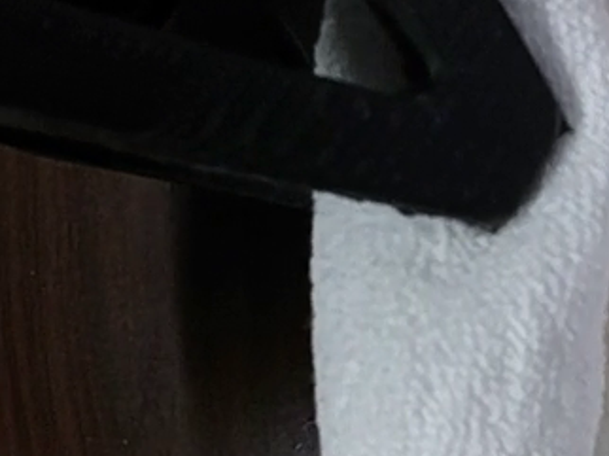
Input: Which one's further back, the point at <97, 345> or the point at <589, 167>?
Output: The point at <97, 345> is deeper.
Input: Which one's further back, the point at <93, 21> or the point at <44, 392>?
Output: The point at <44, 392> is deeper.
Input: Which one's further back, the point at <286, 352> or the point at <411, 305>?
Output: The point at <286, 352> is deeper.
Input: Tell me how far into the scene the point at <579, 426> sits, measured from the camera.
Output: I'd say 6.4 centimetres.
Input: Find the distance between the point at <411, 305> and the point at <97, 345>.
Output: About 10.8 centimetres.
